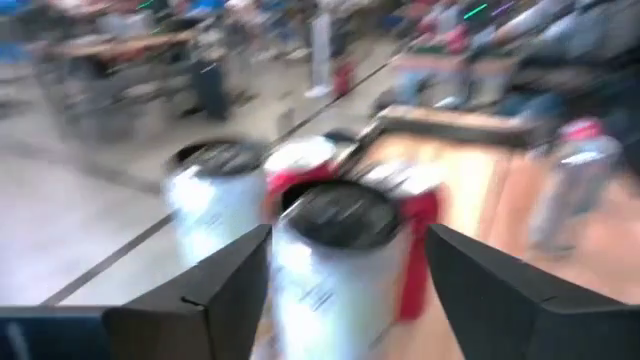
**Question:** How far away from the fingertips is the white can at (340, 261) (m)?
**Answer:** 0.02m.

